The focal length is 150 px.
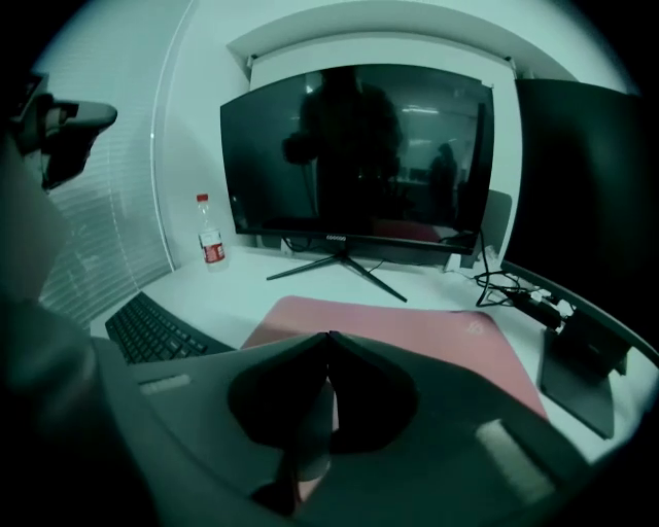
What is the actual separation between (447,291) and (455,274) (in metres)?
0.116

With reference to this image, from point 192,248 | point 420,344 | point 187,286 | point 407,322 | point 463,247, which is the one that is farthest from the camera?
point 192,248

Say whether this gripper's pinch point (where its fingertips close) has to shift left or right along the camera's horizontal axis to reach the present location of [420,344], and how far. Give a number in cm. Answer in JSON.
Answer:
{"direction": "right", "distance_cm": 14.4}

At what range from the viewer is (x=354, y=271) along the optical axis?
0.409 meters

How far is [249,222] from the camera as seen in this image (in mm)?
395

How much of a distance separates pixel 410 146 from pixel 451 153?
7.7cm

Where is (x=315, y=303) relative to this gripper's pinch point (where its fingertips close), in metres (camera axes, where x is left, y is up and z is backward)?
(0.022, -0.033, -0.190)

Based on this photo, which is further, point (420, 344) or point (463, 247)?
point (463, 247)

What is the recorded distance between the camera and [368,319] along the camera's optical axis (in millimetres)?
253

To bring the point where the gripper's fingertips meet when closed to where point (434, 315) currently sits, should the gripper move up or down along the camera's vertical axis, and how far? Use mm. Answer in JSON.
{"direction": "down", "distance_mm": 51}

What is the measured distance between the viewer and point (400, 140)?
8.62 inches

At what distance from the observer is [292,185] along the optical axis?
315mm

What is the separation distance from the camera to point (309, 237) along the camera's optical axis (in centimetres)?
36.2

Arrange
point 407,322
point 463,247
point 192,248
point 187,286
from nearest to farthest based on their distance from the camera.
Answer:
point 407,322, point 463,247, point 187,286, point 192,248

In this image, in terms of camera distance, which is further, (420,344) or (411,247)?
(411,247)

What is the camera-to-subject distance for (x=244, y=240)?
28.29 inches

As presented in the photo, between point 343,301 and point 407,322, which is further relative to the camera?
point 343,301

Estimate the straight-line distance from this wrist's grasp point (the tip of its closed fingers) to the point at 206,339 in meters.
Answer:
0.190

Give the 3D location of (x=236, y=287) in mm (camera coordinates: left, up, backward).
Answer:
(232, -70, -348)

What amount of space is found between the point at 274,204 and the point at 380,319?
33.6 centimetres

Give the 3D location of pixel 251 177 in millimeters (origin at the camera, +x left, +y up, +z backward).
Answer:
(191, 199, -330)

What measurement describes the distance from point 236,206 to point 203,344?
1.166 ft

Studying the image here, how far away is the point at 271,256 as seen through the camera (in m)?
0.517

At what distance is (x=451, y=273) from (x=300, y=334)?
439 millimetres

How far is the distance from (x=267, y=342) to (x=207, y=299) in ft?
0.692

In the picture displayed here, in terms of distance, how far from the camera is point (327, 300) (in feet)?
1.016

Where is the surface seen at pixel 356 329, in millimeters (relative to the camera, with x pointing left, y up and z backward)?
(-43, -113, -234)
